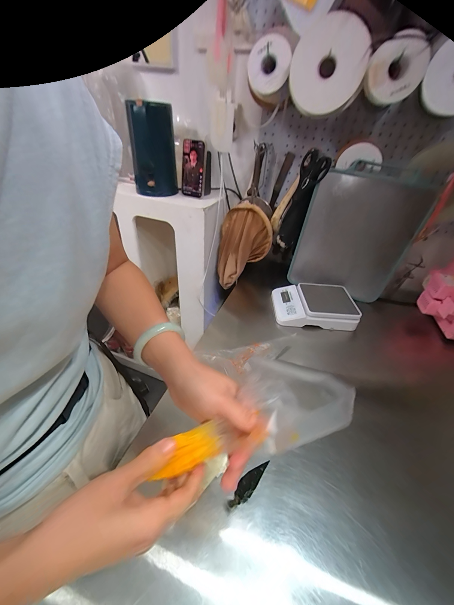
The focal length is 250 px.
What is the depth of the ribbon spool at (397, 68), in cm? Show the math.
Edge pixels: (424, 33), (368, 100)
Real size parallel to the image plane ≈ 17.8 cm
Apparent size = √((424 − 368)² + (100 − 33)²) = 87 px
Depth = focal length × real size / apparent size = 250 × 17.8 / 87 = 51.1 cm
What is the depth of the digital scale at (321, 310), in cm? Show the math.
Edge pixels: (271, 304), (360, 310)
Real size parallel to the image plane ≈ 25.7 cm
Apparent size = √((360 − 271)² + (310 − 304)²) = 89 px
Depth = focal length × real size / apparent size = 250 × 25.7 / 89 = 72.2 cm
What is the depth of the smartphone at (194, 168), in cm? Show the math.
Edge pixels: (194, 140), (192, 197)
Real size parallel to the image plane ≈ 18.2 cm
Apparent size = √((194 − 192)² + (197 − 140)²) = 57 px
Depth = focal length × real size / apparent size = 250 × 18.2 / 57 = 79.8 cm
